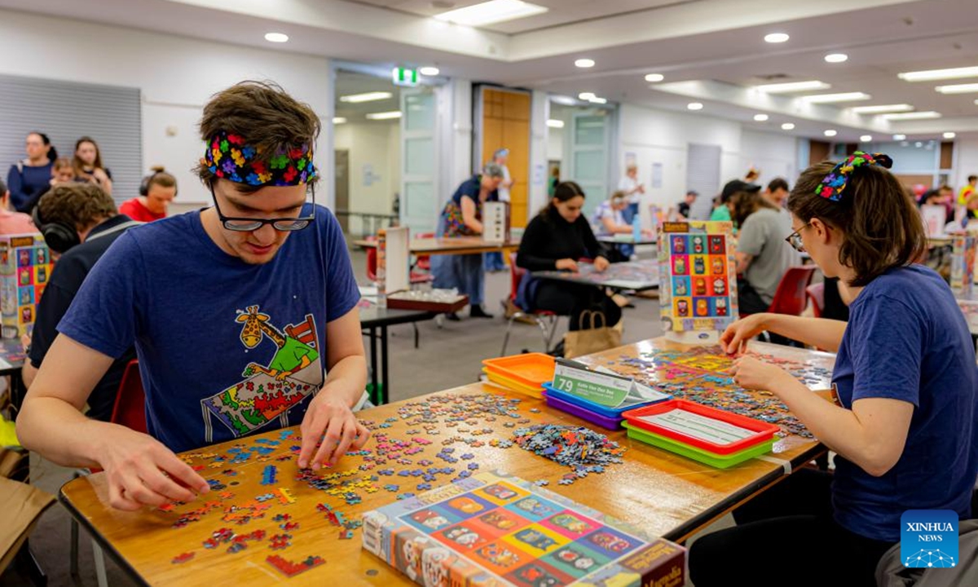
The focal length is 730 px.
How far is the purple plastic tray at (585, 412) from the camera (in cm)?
190.2
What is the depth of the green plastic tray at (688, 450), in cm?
165.0
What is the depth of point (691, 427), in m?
1.74
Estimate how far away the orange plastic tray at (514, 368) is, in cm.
223.6
